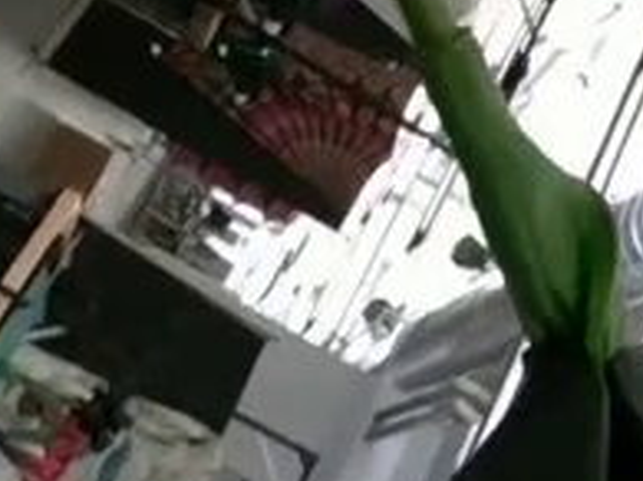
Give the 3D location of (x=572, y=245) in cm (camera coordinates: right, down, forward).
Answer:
(2.6, 0.0, 10.8)

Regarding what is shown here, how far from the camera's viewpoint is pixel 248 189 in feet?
16.139

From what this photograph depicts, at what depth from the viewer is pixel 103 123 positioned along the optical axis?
5054 mm

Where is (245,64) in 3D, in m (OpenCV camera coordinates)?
(-0.271, -0.667, 4.114)

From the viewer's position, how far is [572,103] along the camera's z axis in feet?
14.163

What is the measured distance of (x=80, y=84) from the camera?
16.245 ft

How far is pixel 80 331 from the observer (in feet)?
12.309

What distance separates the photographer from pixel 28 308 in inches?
117.28

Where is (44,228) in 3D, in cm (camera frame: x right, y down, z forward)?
(-69.8, -3.2, 288.5)

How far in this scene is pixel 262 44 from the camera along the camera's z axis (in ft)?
12.775

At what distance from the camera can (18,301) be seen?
2881 mm

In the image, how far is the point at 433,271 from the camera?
198.42 inches
